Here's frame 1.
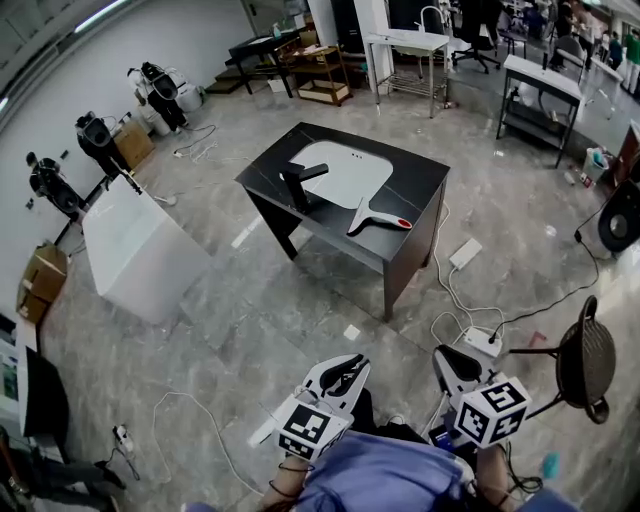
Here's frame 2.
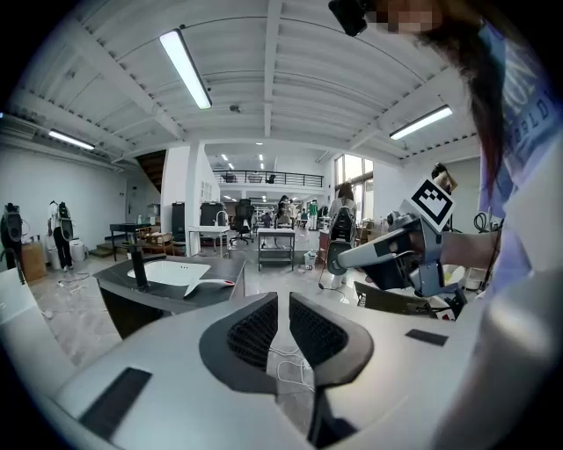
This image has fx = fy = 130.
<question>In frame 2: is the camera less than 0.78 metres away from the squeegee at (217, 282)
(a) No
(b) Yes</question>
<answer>(b) Yes</answer>
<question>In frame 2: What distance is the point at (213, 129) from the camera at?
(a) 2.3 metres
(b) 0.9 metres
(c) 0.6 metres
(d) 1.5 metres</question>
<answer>(a) 2.3 metres</answer>
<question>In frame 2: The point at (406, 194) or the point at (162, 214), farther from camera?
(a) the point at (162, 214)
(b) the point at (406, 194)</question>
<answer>(b) the point at (406, 194)</answer>
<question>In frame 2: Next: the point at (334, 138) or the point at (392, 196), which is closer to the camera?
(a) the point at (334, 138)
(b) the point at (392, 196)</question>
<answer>(a) the point at (334, 138)</answer>
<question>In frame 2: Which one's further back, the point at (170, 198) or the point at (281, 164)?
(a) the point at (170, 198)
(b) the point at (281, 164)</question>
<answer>(b) the point at (281, 164)</answer>
